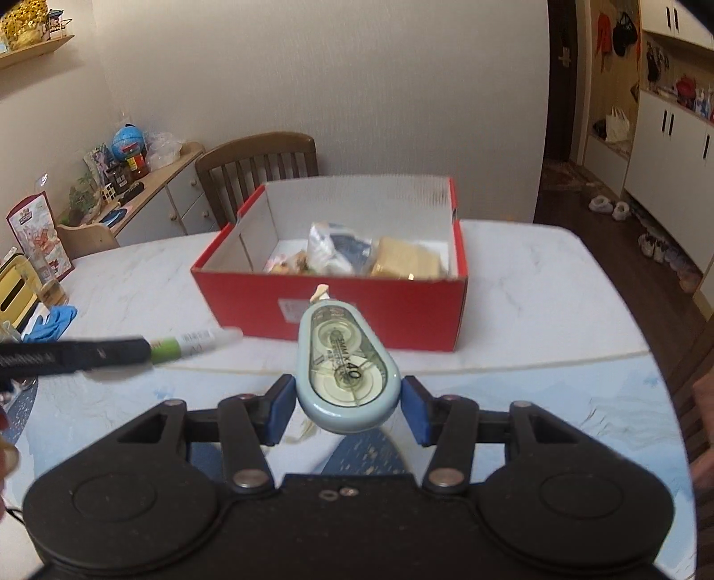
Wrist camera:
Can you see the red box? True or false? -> true
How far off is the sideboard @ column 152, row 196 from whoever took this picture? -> 0.826 meters
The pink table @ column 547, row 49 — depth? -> no pink table in this image
